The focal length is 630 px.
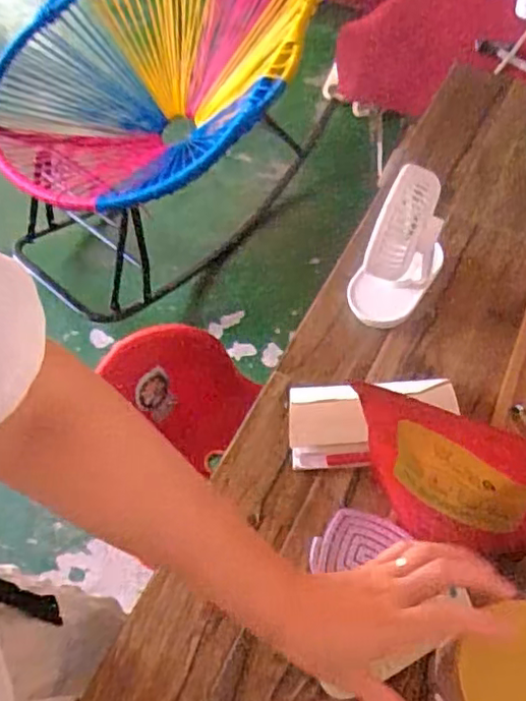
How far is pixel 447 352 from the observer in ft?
2.31

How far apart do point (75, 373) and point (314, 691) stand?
1.181 feet

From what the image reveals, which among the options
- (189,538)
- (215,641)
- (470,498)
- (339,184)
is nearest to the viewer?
(189,538)

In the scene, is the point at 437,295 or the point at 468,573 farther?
the point at 437,295

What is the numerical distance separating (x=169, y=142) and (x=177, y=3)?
0.48m

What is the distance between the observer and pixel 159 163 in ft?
5.26

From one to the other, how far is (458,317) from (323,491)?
0.26m

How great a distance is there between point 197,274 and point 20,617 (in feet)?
4.28

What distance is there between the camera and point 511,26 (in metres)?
1.40

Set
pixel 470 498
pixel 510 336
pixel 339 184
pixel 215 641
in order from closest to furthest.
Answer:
pixel 470 498 < pixel 215 641 < pixel 510 336 < pixel 339 184

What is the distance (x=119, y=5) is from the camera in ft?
5.36

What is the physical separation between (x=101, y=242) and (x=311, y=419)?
4.012 feet

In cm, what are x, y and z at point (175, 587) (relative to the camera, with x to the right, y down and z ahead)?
(-7.9, 22.2, 61.5)

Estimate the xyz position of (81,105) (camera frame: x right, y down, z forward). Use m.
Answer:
(-0.482, -0.666, 1.750)

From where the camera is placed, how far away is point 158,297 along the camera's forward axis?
167.9 cm

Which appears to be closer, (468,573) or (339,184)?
(468,573)

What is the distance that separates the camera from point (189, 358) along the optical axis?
1.08 meters

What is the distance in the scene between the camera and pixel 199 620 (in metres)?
0.60

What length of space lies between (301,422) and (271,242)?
1.25m

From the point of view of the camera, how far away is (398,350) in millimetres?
719

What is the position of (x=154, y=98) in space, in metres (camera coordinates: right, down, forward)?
(-0.278, -0.660, 1.666)

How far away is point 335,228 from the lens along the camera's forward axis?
1749 millimetres
